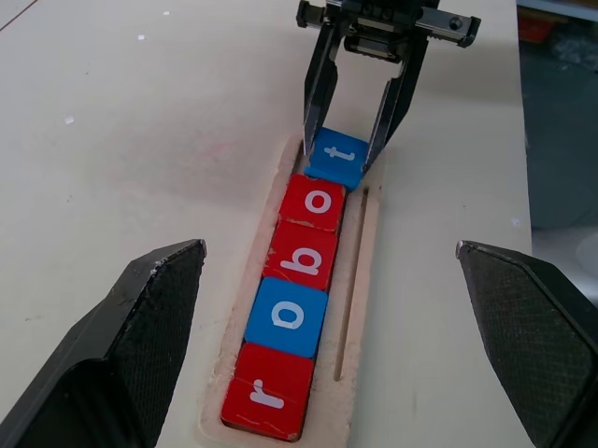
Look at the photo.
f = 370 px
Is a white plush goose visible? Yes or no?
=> no
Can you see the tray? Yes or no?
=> yes
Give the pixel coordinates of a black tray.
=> no black tray in view
